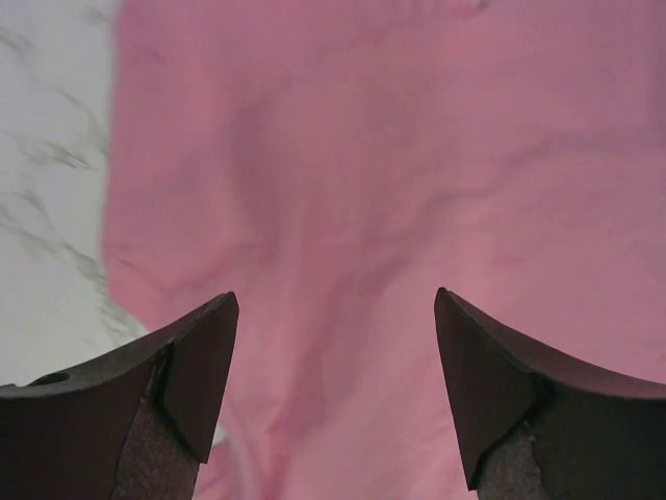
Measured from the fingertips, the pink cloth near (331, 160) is 12 centimetres away.
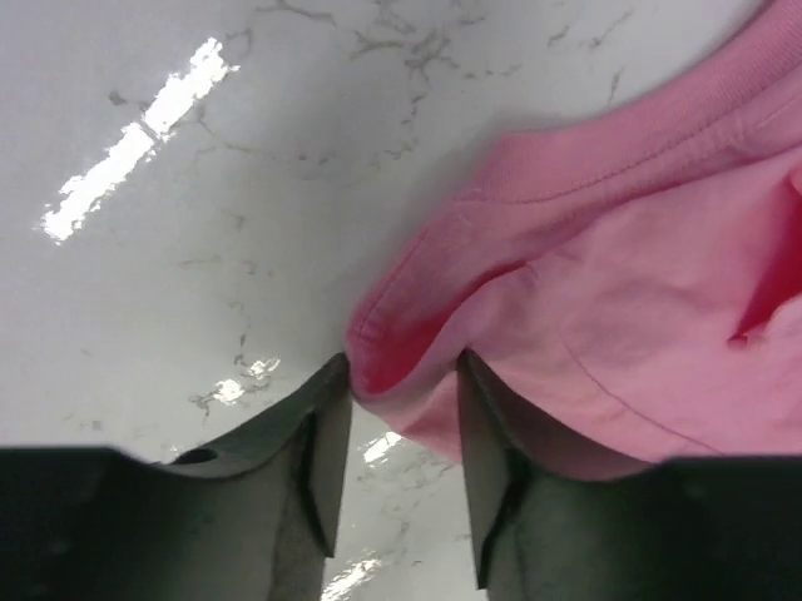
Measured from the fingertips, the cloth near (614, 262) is 7 centimetres away.
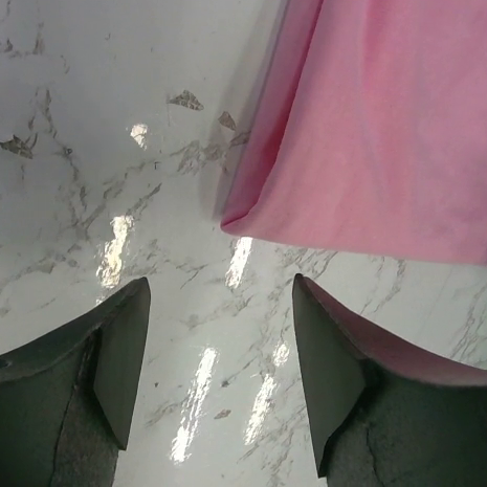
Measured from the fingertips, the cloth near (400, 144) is 12 centimetres away.
